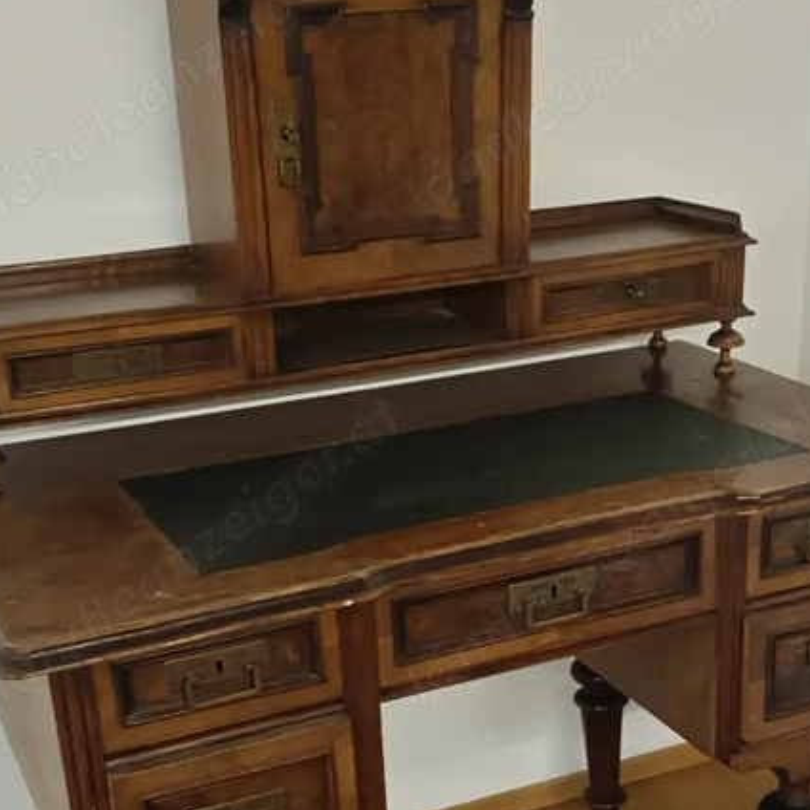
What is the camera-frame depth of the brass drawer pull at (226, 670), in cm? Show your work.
Edge pixels: (176, 682), (269, 662)
Physical size across the line of sight ~ 8.8 cm
Size in the image = sqrt((269 - 176)**2 + (682 - 662)**2) = 95 px
Focal length ~ 1380 px
Distance from the camera = focal length * physical size / size in the image = 1380 * 8.8 / 95 = 127.8 cm
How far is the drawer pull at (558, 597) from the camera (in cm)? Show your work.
Edge pixels: (507, 606), (597, 584)
Physical size across the line of sight ~ 9.6 cm
Size in the image = sqrt((597 - 507)**2 + (606 - 584)**2) = 93 px
Distance from the camera = focal length * physical size / size in the image = 1380 * 9.6 / 93 = 142.5 cm
